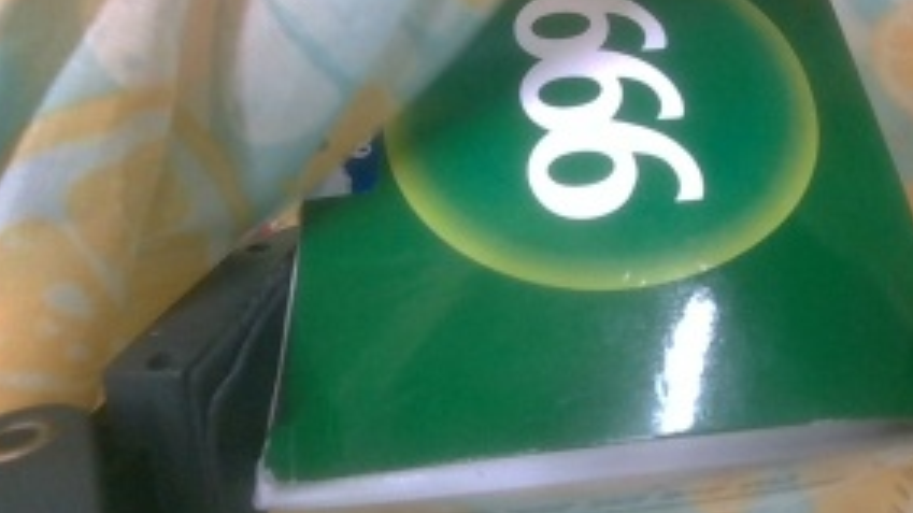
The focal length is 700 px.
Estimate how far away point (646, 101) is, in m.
0.08
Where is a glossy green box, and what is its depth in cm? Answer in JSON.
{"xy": [608, 269], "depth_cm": 6.8}
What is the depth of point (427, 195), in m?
0.07
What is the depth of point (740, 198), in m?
0.07
